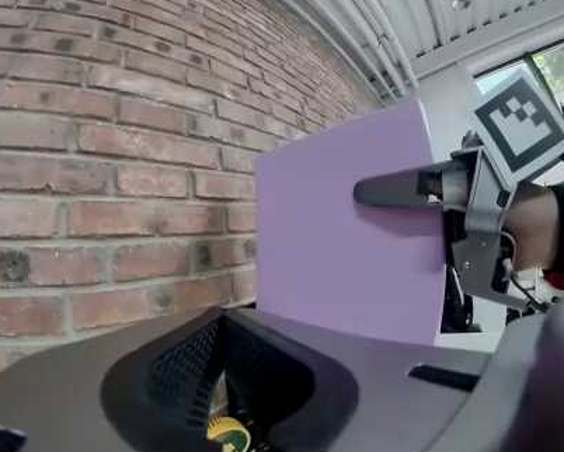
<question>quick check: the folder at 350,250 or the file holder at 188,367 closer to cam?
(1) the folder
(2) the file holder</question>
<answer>2</answer>
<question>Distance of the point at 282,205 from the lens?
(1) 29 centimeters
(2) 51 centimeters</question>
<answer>1</answer>
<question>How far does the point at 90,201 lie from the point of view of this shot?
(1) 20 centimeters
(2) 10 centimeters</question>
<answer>1</answer>
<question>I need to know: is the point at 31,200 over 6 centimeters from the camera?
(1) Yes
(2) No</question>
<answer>1</answer>
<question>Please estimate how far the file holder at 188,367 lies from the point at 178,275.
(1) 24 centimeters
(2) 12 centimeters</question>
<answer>1</answer>
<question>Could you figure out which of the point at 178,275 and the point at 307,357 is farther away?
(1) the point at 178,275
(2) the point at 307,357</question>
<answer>1</answer>
